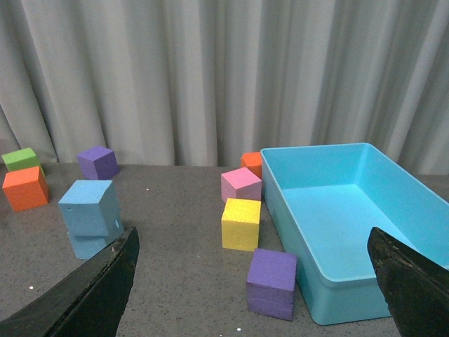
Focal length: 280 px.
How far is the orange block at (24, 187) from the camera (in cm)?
58.9
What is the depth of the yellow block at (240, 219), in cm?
45.9
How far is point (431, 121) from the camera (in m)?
0.666
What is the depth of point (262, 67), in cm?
61.3
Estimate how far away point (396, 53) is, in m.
0.602
